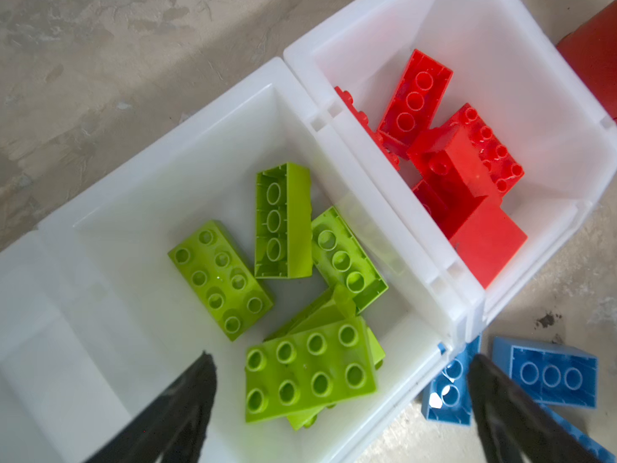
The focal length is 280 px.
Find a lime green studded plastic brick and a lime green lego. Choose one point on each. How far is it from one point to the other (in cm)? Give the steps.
Lime green studded plastic brick: at (207, 258), depth: about 17.1 cm
Lime green lego: at (308, 370), depth: about 13.5 cm
Offset across the image: about 7.8 cm
Depth offset = 17.1 - 13.5 = 3.6 cm
Distance = sqrt(offset across the image^2 + depth offset^2) = sqrt(7.8^2 + 3.6^2) = 8.6 cm
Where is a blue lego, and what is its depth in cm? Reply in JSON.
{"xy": [555, 372], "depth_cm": 19.1}
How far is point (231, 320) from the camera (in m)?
0.17
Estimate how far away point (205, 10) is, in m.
0.21
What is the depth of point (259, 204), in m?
0.18
